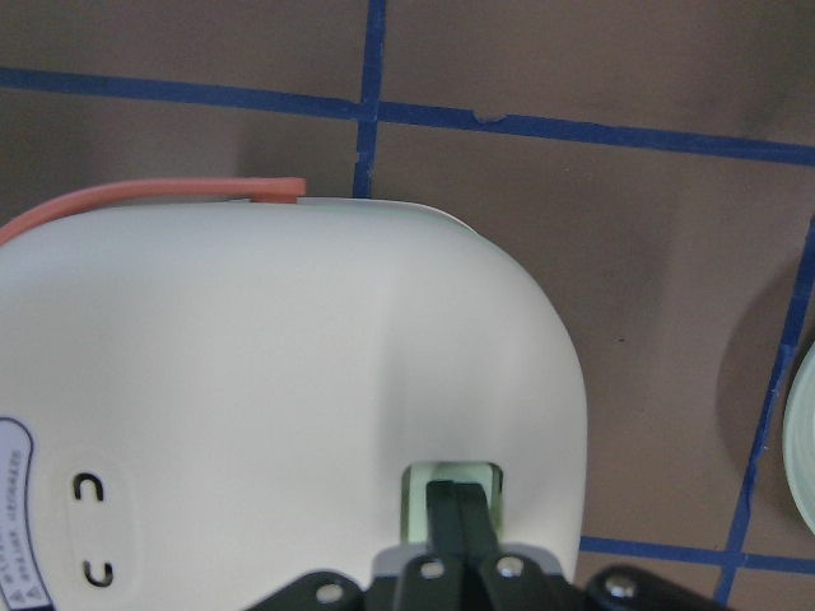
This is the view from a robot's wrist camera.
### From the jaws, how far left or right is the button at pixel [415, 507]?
left: 0.010 m

